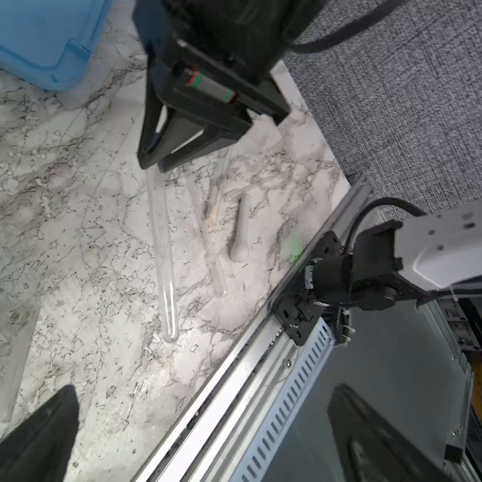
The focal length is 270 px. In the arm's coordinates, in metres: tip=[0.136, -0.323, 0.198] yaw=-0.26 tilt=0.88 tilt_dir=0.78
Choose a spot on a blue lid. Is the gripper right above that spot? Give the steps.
Blue lid: pixel (37, 37)
Where the gripper would land: (91, 355)
Error right in the picture: about -0.083 m
Error up in the picture: about 0.292 m
Picture right, in the arm's axes = (cos(yaw), sin(yaw)) = (cos(-0.26), sin(-0.26)) = (0.966, -0.257)
Picture up, in the arm's axes = (-sin(yaw), cos(yaw)) = (0.257, 0.966)
Move = error right * picture right + error up * picture up = -0.083 * (0.966, -0.257) + 0.292 * (0.257, 0.966) = (-0.005, 0.303) m
Target = tip + move = (0.136, -0.323) + (-0.005, 0.303) = (0.131, -0.020) m
Distance to move = sqrt((-0.005)^2 + 0.303^2) = 0.303 m
Lined up (within 0.02 m)? 0.303 >= 0.02, so no
